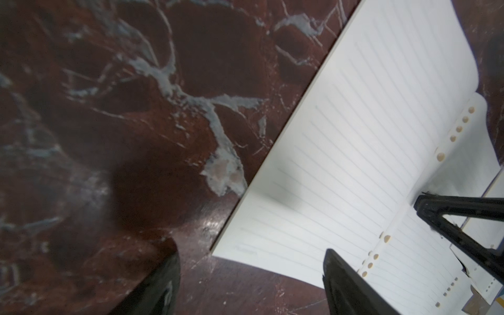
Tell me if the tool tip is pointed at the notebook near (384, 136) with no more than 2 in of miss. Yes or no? no
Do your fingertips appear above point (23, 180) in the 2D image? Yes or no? no
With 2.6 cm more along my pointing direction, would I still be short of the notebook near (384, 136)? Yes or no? yes
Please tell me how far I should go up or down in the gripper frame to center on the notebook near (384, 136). 1.6 in up
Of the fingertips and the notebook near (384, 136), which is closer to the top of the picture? the notebook near (384, 136)
